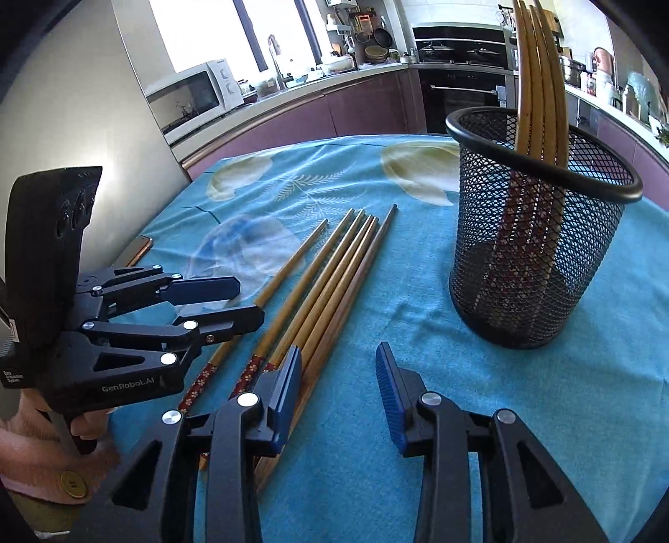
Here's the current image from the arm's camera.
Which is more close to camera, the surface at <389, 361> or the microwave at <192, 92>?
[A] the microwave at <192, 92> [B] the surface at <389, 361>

B

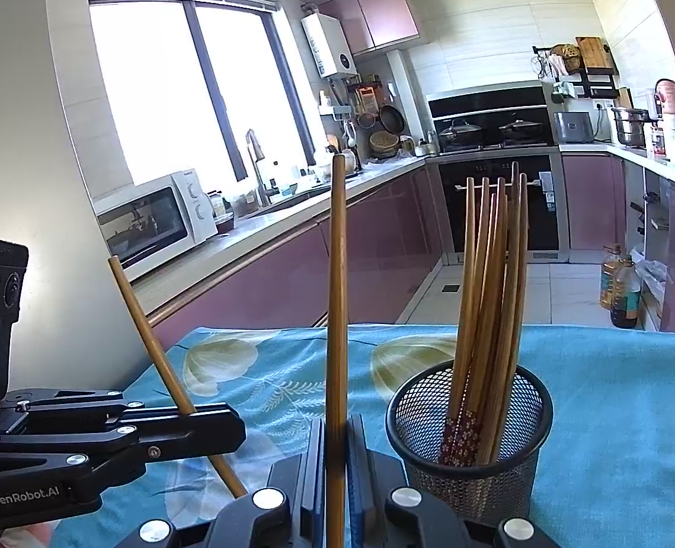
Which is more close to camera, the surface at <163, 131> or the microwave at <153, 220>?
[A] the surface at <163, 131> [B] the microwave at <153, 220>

B

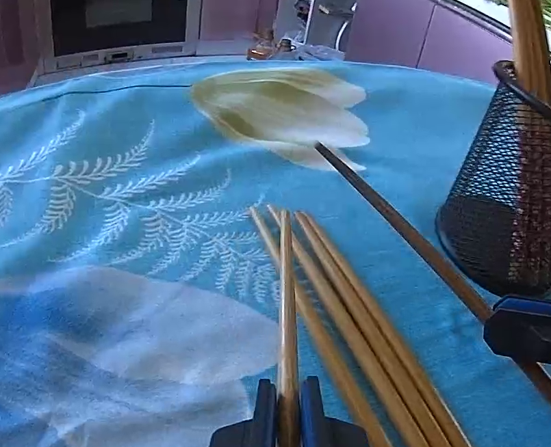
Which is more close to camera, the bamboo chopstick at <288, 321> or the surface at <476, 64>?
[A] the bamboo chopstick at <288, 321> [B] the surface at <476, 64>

A

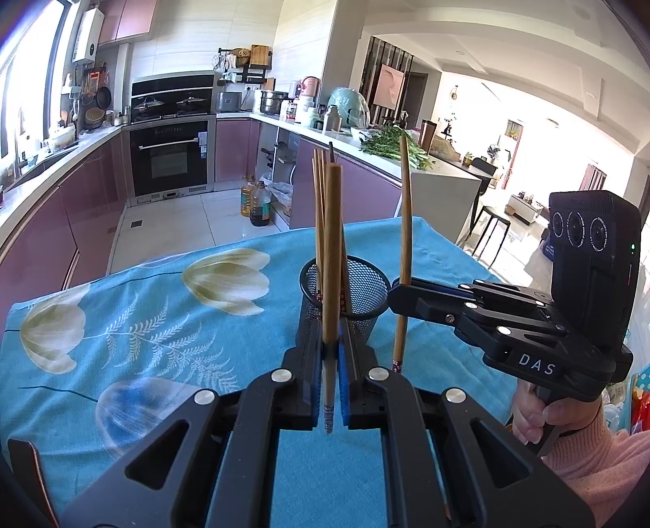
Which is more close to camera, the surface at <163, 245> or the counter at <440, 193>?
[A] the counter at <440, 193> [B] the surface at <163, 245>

A

